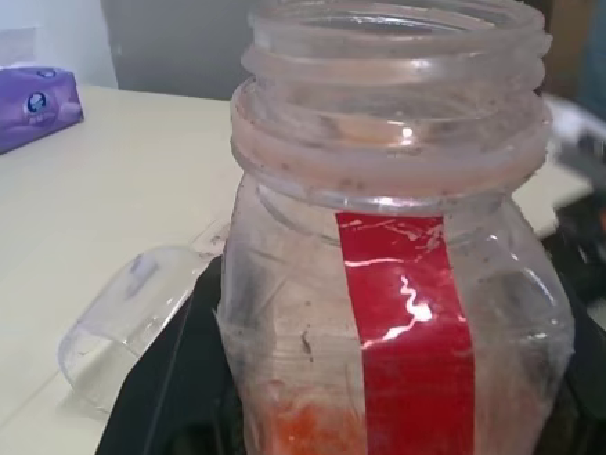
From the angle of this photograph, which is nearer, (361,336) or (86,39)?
(361,336)

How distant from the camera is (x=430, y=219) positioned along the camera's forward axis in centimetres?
6.3

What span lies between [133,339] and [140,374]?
0.216m

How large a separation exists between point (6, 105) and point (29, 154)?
5.8 centimetres

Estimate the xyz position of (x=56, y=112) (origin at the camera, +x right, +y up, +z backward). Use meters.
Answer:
(-0.291, 0.136, -0.652)

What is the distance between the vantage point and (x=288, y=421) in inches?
2.45

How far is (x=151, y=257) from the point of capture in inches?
11.66

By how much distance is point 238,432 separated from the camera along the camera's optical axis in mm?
64

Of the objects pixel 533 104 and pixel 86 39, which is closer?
pixel 533 104

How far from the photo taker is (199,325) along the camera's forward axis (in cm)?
7.1

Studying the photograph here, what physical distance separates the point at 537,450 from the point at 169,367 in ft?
0.148

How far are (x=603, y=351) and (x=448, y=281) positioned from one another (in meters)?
0.022

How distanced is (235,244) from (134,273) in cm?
23.2

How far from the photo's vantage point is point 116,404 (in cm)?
6.3

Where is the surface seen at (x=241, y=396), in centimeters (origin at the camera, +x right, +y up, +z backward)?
(-0.7, -1.9, -6.4)

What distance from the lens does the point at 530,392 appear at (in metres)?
0.061

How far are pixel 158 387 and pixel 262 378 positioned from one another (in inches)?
0.48

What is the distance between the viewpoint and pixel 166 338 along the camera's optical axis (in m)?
0.070

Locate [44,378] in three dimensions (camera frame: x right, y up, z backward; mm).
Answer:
(-144, -85, -313)

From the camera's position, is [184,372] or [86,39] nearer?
[184,372]

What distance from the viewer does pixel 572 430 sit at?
0.196ft
